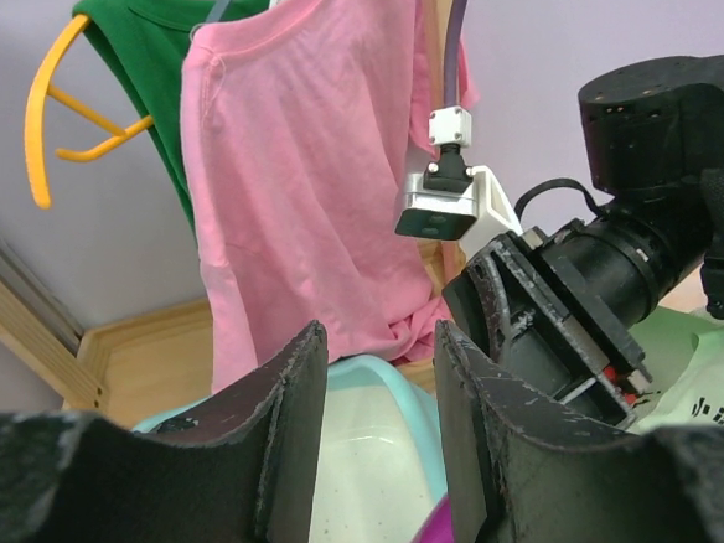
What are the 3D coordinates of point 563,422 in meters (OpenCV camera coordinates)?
(0.031, 0.023, 0.072)

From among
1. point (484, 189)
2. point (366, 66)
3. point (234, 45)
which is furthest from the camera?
point (366, 66)

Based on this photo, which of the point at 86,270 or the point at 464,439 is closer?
the point at 464,439

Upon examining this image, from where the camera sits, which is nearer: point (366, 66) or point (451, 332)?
point (451, 332)

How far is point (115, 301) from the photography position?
2.345 feet

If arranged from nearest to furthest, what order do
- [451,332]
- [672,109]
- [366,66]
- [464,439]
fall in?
[464,439] → [451,332] → [672,109] → [366,66]

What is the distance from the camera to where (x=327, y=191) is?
452 mm

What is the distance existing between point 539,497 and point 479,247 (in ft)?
0.740

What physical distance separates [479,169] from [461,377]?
18.1 cm

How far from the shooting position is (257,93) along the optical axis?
33.2 cm

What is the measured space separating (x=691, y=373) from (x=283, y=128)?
31.9cm

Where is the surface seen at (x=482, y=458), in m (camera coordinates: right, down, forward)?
(0.018, 0.028, 0.072)

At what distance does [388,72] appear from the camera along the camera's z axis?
0.492m

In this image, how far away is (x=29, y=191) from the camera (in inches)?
22.76

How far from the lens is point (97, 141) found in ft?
1.821

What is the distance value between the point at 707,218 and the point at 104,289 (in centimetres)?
71.0

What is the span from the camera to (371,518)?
0.514 meters

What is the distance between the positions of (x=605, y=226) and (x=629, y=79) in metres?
0.074

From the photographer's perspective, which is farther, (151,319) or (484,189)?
(151,319)

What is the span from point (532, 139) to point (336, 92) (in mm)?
382

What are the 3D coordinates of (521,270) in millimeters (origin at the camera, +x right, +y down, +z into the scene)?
(74, 0, 222)

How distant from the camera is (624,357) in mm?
211

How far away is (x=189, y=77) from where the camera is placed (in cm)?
29.5
